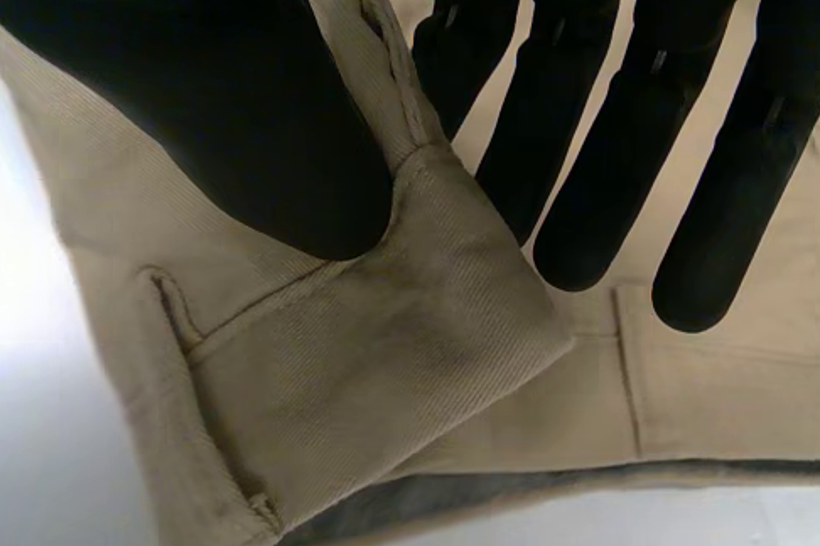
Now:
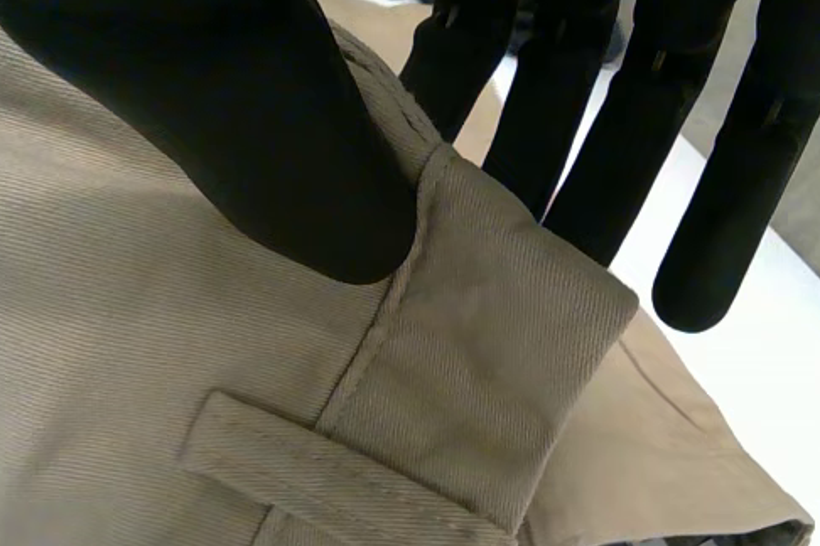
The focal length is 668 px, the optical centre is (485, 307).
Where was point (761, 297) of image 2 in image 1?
out of view
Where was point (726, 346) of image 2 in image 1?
out of view
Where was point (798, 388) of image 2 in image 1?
out of view
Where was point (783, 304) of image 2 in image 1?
out of view
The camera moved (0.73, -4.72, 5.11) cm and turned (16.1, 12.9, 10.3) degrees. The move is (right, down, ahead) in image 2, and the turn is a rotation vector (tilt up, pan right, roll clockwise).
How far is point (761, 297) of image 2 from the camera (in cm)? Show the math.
In image 1: out of view, so can't triangulate
Depth ~ 51.8 cm
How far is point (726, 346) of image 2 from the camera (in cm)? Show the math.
In image 1: out of view, so can't triangulate
Depth ~ 42.0 cm
